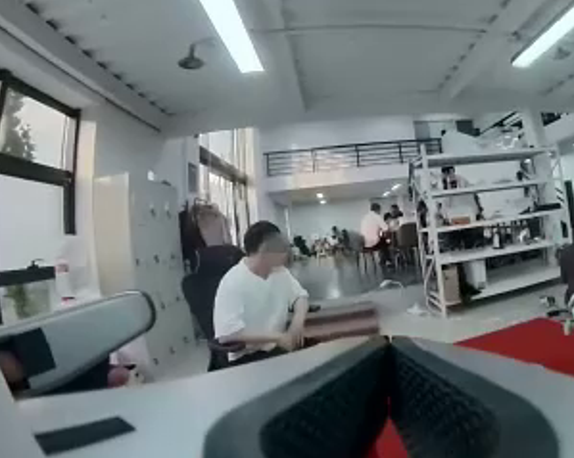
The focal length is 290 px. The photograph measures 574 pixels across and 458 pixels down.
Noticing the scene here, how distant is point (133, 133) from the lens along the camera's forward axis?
3.371 m

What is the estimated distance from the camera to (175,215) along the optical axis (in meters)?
3.421

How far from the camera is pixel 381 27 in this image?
2.034m

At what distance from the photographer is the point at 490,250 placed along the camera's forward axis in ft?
9.330

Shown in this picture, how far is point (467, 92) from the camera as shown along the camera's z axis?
3173 millimetres

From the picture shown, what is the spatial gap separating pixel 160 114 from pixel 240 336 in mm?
3336

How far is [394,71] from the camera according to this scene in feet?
9.363

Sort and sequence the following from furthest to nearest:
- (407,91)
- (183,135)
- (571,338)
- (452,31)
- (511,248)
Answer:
1. (183,135)
2. (407,91)
3. (511,248)
4. (452,31)
5. (571,338)

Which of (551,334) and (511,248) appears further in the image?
(511,248)

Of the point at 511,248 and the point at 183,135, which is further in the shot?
the point at 183,135

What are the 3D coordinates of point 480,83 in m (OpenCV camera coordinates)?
(2.441, -1.957, 2.911)

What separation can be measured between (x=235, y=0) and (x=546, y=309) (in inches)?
146.46

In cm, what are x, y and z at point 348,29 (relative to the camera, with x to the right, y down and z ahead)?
(41.3, -168.3, 209.2)

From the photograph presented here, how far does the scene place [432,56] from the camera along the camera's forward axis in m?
2.463

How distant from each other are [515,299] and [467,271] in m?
0.683

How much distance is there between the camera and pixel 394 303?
3.512 meters

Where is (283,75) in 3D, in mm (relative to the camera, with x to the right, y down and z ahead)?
(-121, -1658, 2996)

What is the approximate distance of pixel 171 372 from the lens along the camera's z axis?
104.19 inches

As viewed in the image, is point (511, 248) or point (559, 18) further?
point (511, 248)

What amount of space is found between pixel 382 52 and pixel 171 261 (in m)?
3.091

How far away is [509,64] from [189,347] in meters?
4.889

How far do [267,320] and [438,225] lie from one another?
2453 mm

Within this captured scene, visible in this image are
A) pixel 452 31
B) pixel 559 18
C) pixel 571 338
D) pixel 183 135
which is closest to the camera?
pixel 571 338
